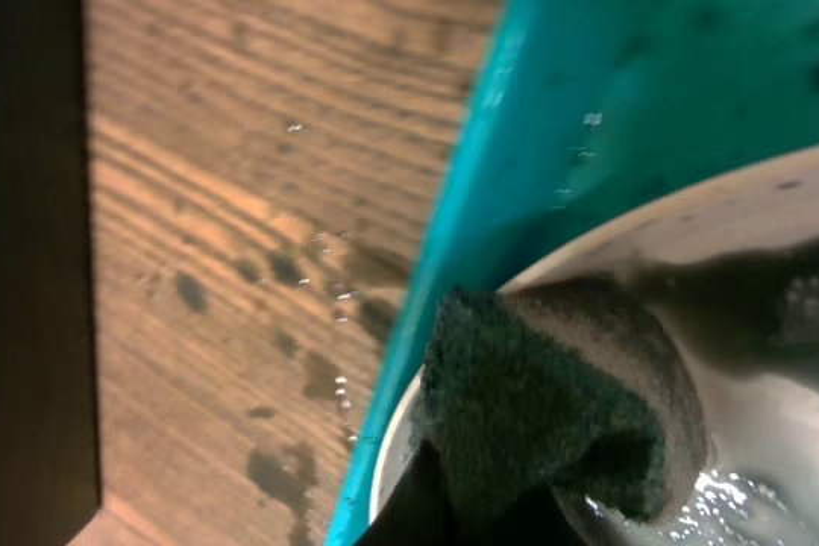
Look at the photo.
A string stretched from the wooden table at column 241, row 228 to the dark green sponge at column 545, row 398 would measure eighty-seven millimetres.
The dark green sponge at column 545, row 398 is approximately thirty-two millimetres in width.
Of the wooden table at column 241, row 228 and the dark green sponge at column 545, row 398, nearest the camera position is the dark green sponge.
